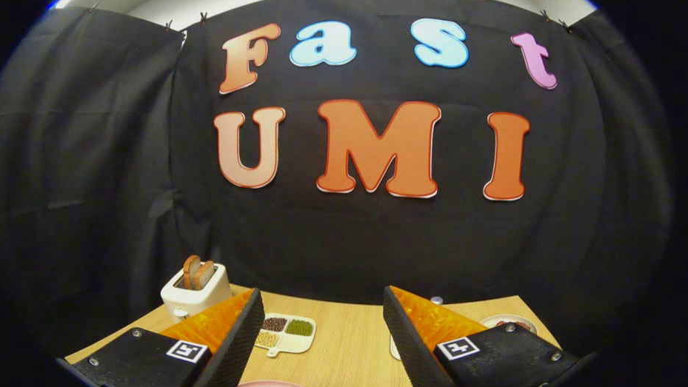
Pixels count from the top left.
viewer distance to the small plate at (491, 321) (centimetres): 46.6
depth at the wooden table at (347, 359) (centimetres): 42.3
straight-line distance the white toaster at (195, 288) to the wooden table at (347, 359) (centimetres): 39.2
